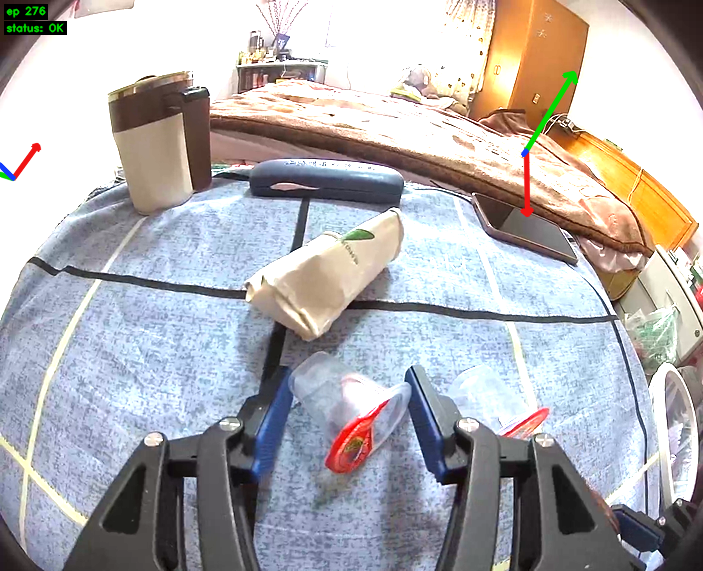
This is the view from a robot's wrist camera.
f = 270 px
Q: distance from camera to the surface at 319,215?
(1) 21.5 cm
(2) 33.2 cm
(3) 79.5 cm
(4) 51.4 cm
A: 1
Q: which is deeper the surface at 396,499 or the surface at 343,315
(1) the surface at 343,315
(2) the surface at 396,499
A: 1
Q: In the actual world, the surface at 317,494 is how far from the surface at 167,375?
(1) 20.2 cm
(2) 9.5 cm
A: 2
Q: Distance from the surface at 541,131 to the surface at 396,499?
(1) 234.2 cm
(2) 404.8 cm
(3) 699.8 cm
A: 1
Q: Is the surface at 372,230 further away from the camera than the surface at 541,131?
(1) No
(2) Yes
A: 1
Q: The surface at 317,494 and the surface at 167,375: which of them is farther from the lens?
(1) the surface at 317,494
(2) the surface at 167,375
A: 2
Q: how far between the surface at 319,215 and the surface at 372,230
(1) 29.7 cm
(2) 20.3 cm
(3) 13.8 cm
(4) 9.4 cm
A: 4
